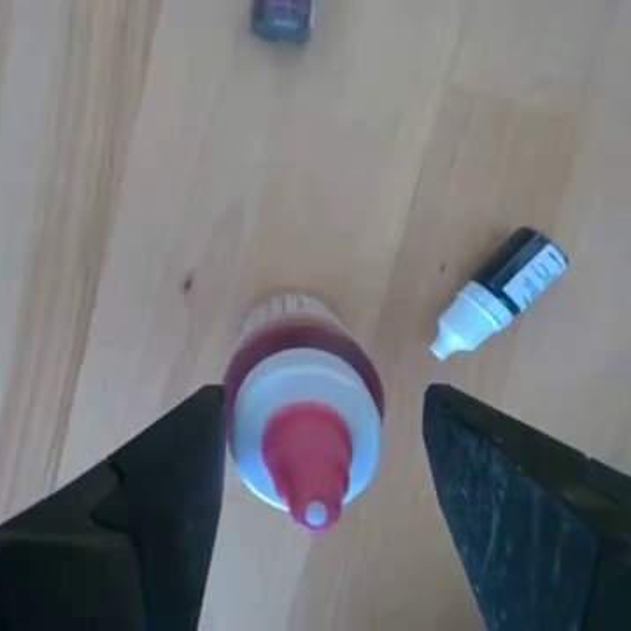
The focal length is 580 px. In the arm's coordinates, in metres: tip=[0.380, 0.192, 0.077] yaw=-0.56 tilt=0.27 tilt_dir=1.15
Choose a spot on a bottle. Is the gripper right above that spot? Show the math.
Bottle: at (304, 412)
Where the gripper would land: (322, 410)
Gap right in the picture ≈ -0.004 m
Gap up in the picture ≈ 0.004 m
Picture right, in the arm's axes = (cos(yaw), sin(yaw)) = (cos(-0.56), sin(-0.56)) = (0.847, -0.531)
Picture up, in the arm's axes = (-sin(yaw), cos(yaw)) = (0.531, 0.847)
Move = gap right × picture right + gap up × picture up = -0.004 × (0.847, -0.531) + 0.004 × (0.531, 0.847) = (-0.001, 0.006) m
Target = tip + move = (0.380, 0.192) + (-0.001, 0.006) = (0.379, 0.198) m
Length of the move = √((-0.001)² + 0.006²) = 0.006 m
Lined up (within 0.02 m)? 0.006 < 0.02, so yes
